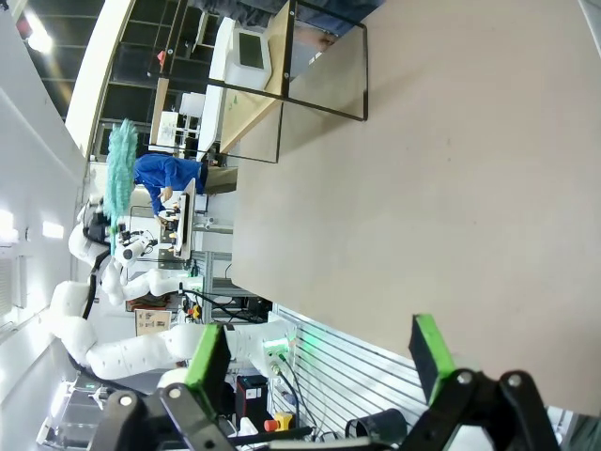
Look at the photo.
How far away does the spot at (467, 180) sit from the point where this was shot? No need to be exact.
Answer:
36 centimeters
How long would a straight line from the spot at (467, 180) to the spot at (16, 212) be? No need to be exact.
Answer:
356 centimeters
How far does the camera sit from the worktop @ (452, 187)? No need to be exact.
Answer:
38 centimeters
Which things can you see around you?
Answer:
I can see a large beige surface, white robot arms, a fluffy teal duster, a person in blue, a black metal frame and black gripper fingers with green pads.
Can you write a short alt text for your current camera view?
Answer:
A sideways view from a robot gripper in a busy lab, with a broad beige surface, white robot arms and a person at work in the background.
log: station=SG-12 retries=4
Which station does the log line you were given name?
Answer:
SG-12
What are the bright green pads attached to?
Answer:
The green pads are on the black fingers of the gripper.
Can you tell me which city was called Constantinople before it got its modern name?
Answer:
Istanbul, in Turkey, was formerly called Constantinople.
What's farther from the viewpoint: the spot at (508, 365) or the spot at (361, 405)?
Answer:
the spot at (361, 405)
